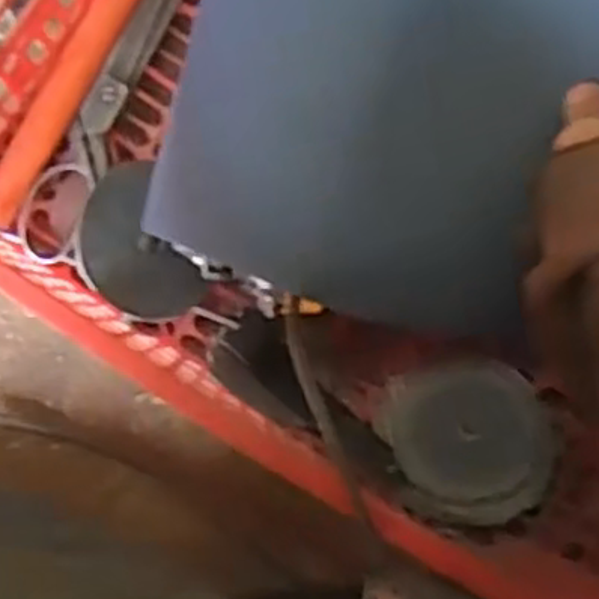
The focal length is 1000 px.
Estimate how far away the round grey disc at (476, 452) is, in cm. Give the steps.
Edge pixels: (378, 435), (555, 435)
True span: about 10.3 cm
Apparent span = 555 - 378 = 177 px
Depth = focal length * true span / apparent span = 1000 * 10.3 / 177 = 58.2 cm
